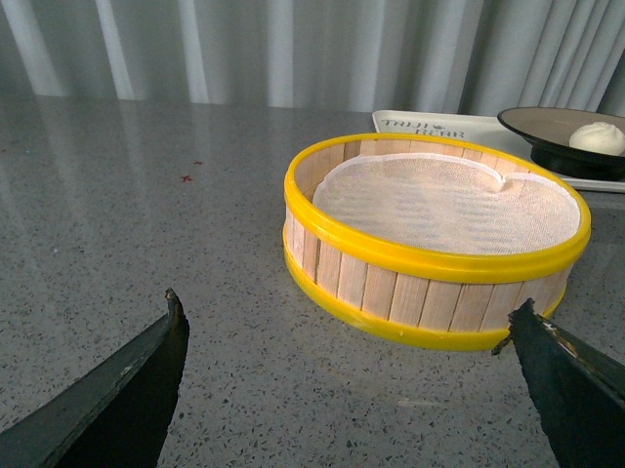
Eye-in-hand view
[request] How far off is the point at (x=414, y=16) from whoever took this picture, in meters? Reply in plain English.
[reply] Maybe 0.643 meters.
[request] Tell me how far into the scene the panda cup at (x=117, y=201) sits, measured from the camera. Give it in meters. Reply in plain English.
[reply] No panda cup in view, so I can't say.
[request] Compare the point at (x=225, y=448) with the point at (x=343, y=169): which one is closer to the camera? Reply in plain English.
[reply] The point at (x=225, y=448), by the look of it.
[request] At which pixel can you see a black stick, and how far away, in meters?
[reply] I don't see the black stick anywhere in the frame.
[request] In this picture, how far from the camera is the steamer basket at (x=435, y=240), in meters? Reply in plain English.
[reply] That's 0.290 meters.
